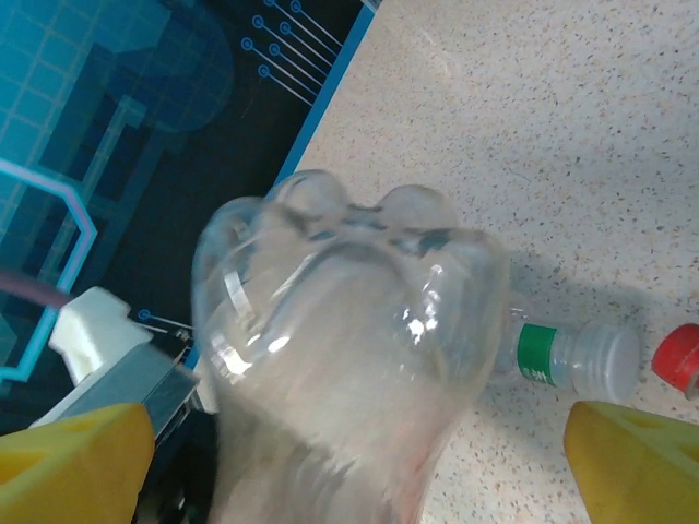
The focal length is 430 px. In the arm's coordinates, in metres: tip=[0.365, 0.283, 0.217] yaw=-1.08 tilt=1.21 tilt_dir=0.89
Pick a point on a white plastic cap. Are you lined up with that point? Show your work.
White plastic cap: at (605, 366)
Spot straight below the gripper: (650, 492)
Gap right in the picture ~ 0.012 m (measured parallel to the ground, though from here the point appears left of the landing spot)
Gap up in the picture ~ 0.050 m
Picture right, in the arm's axes = (cos(yaw), sin(yaw)) = (cos(-1.08), sin(-1.08)) = (0.471, -0.882)
Picture up, in the arm's axes = (-sin(yaw), cos(yaw)) = (0.882, 0.471)
Move = gap right * picture right + gap up * picture up = 0.012 * (0.471, -0.882) + 0.050 * (0.882, 0.471) = (0.050, 0.013) m
New position = tip + move = (0.365, 0.283) + (0.050, 0.013) = (0.415, 0.296) m
Distance to move = sqrt(0.050**2 + 0.013**2) = 0.052 m
Lined up (within 0.02 m)? 0.052 >= 0.02, so no
